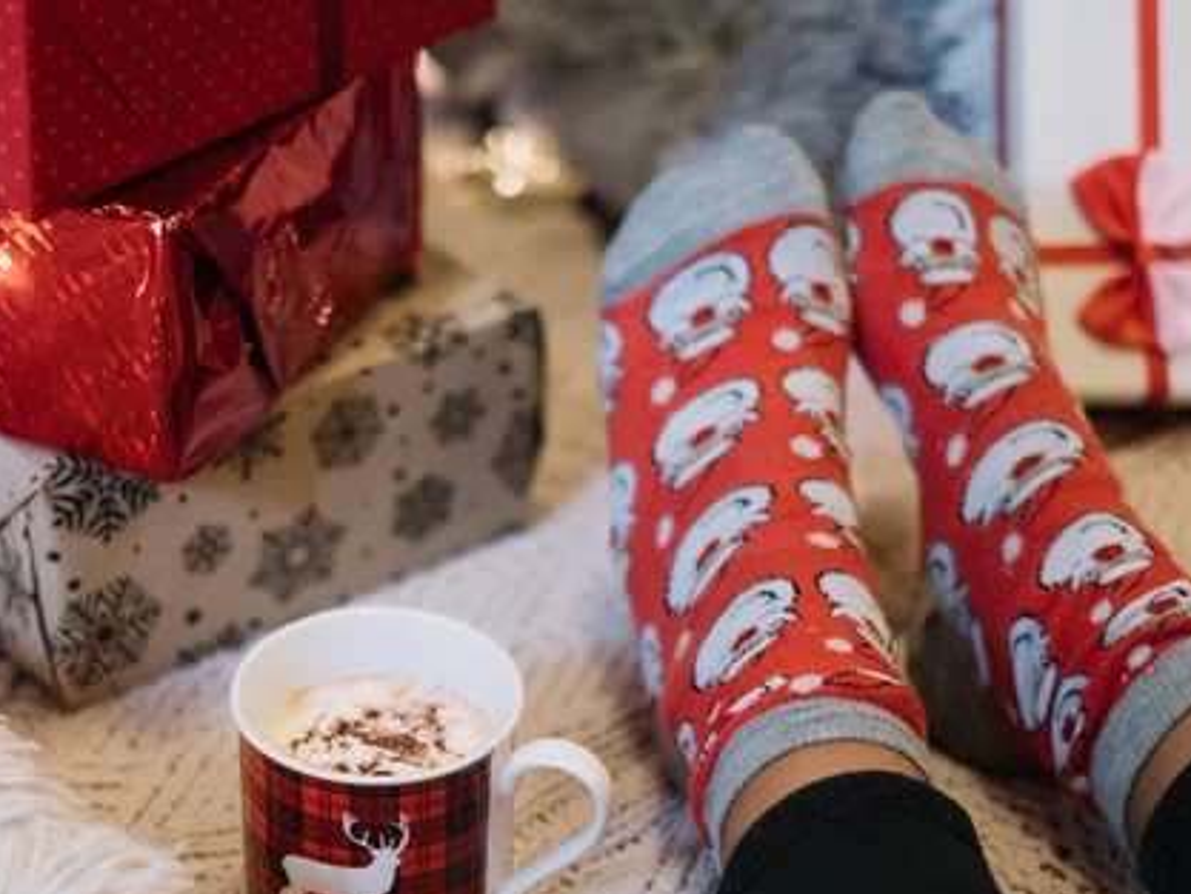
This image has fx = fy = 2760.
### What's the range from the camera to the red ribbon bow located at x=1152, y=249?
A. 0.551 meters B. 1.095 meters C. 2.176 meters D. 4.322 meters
B. 1.095 meters

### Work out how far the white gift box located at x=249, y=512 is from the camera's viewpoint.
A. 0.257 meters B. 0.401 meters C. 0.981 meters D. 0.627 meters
C. 0.981 meters

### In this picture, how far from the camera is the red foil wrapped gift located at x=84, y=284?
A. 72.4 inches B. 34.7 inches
B. 34.7 inches

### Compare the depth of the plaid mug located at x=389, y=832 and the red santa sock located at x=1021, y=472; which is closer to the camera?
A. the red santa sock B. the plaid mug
B. the plaid mug

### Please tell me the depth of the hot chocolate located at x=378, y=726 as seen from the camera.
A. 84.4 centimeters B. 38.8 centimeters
A. 84.4 centimeters

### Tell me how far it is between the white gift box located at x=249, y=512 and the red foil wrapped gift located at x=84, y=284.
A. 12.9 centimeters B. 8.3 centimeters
A. 12.9 centimeters

